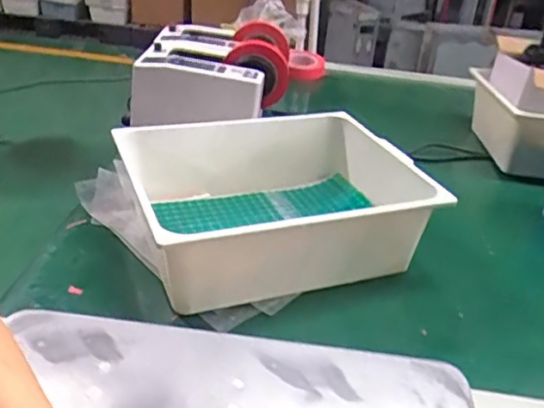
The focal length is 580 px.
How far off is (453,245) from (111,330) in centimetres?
51.5

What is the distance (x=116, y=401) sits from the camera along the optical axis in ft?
1.244

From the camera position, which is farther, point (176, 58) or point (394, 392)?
point (176, 58)

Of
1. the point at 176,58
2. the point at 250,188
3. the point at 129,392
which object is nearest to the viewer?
the point at 129,392

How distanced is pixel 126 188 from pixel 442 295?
1.515 feet

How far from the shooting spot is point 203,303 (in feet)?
2.014

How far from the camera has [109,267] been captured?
0.715m

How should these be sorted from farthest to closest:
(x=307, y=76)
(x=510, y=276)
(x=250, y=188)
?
(x=307, y=76), (x=250, y=188), (x=510, y=276)

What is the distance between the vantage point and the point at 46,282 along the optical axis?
70.1 centimetres

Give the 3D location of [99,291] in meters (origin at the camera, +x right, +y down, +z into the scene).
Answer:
(-0.204, 0.103, 0.683)

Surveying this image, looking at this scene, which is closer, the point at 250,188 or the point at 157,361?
the point at 157,361

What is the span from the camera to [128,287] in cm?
69.9

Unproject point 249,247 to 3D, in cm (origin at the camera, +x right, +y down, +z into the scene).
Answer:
(-2.4, 4.5, 59.7)

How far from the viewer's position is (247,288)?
62.2 centimetres

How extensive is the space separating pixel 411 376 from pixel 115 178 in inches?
22.21

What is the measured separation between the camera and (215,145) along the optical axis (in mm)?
822

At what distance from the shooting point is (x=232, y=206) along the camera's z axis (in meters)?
0.838

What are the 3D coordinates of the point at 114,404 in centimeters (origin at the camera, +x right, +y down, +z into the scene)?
(-10.3, 13.1, 37.8)

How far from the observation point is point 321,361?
0.425 metres

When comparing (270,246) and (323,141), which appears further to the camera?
(323,141)

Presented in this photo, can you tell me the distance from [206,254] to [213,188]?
26.4 centimetres

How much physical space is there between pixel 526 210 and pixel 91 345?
2.500 feet

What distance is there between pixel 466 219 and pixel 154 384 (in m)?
0.699
